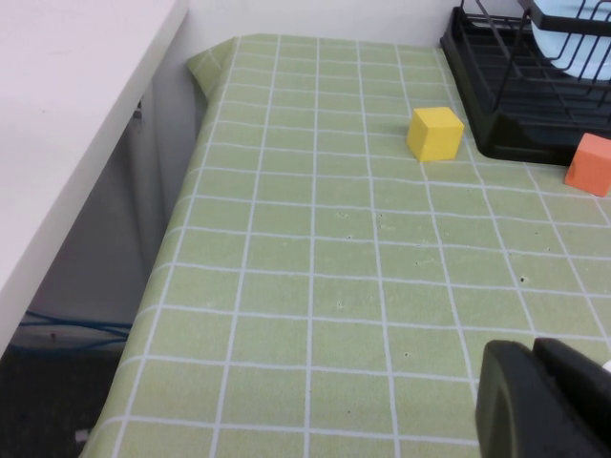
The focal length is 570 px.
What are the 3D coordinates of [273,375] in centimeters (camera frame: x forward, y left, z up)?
(33.9, 1.7, -8.2)

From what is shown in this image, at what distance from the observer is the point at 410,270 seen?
1.374ft

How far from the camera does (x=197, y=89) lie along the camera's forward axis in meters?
0.84

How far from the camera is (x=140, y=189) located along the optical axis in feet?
2.93

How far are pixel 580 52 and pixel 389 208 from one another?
0.35 meters

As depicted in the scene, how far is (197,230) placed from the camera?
0.44 meters

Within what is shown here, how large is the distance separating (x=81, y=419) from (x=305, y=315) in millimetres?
968

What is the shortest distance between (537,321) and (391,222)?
132mm

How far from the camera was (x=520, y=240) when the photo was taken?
17.86 inches

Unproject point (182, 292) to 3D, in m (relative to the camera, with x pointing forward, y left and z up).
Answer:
(0.387, 0.080, -0.038)

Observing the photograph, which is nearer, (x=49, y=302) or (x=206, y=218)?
(x=206, y=218)

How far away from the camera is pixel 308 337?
0.36m

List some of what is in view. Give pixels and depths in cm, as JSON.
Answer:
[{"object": "green checked table", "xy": [315, 285], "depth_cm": 40.0}]

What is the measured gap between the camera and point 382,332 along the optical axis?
0.37 meters

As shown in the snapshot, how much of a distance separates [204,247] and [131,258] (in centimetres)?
66.0

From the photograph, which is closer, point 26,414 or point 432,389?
point 432,389

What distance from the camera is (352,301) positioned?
390 millimetres

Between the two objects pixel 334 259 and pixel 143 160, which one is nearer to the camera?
pixel 334 259
